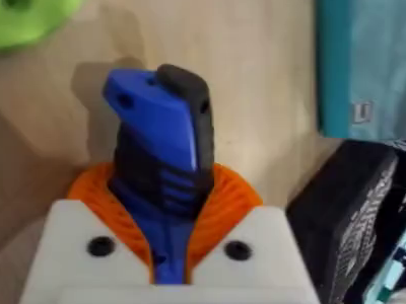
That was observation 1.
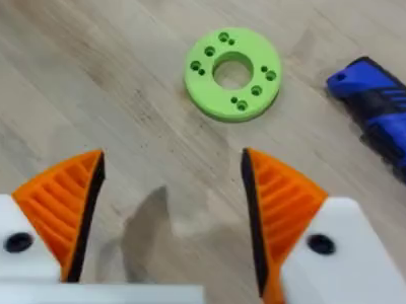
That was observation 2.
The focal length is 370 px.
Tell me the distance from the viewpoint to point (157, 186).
34.7 cm from the camera.
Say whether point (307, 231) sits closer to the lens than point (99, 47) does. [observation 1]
No
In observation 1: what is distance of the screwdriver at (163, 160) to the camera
About 15.5 cm.
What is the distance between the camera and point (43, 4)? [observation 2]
That's 37.8 cm.
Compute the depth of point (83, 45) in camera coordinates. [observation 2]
37.0 cm, roughly.
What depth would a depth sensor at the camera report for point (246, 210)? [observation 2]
34.5 cm or so.
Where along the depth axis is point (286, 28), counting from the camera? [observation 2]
About 37.5 cm.
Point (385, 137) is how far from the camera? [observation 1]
Point (385, 137) sits about 40.7 cm away.
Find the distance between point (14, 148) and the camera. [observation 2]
35.2 cm.
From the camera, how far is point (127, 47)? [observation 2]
That's 37.0 cm.
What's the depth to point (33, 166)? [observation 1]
Depth: 15.7 cm.
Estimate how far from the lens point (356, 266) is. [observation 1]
About 55.7 cm from the camera.
